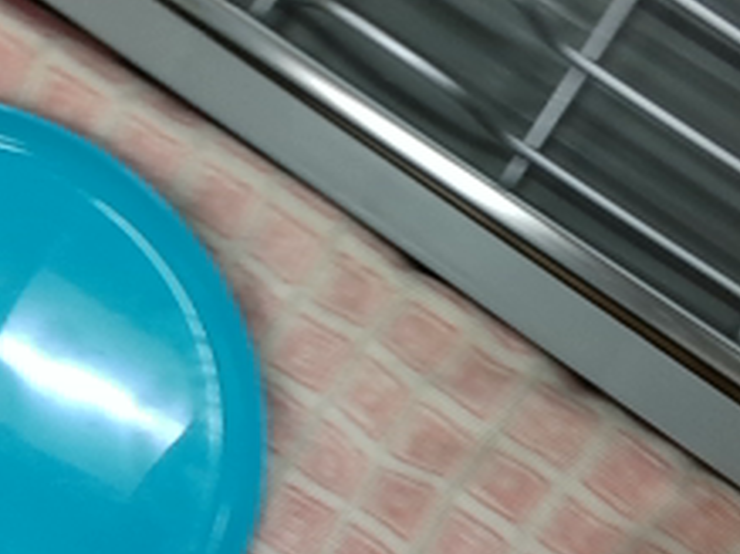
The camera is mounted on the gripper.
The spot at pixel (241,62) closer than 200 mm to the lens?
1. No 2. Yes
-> 1
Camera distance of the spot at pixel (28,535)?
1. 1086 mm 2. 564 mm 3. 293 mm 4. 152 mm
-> 3
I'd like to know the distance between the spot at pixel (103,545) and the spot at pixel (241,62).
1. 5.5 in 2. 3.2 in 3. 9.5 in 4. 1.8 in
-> 1
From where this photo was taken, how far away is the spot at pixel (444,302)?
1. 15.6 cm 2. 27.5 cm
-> 2
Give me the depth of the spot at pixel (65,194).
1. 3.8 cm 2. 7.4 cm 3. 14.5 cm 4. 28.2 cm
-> 4
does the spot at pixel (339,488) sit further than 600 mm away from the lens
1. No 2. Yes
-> 1
